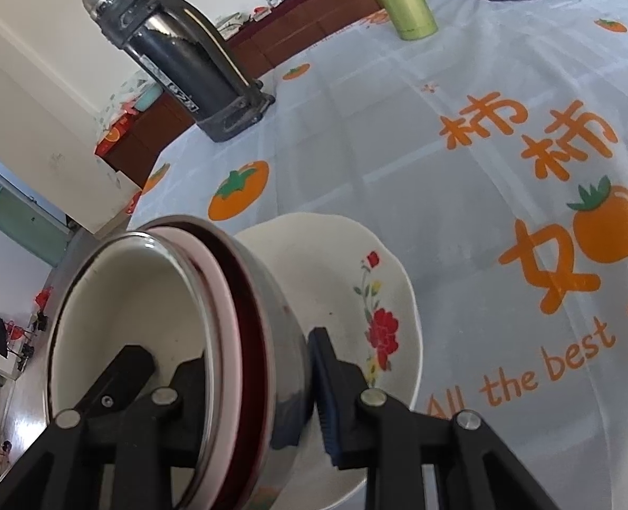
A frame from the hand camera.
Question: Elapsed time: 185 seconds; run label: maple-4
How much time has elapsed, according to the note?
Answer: The elapsed time is 185 seconds.

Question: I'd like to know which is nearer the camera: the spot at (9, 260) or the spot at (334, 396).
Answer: the spot at (334, 396)

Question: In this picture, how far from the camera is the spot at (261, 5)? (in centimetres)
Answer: 179.5 centimeters

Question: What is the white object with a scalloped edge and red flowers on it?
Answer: It is a plate with a floral design.

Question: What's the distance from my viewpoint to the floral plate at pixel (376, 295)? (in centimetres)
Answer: 14.8 centimeters

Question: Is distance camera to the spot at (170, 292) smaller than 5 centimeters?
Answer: no

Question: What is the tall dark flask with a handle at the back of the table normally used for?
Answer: Keeping drinks hot or cold

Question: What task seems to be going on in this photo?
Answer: The gripper seems to be picking up or placing a stack of nested bowls.

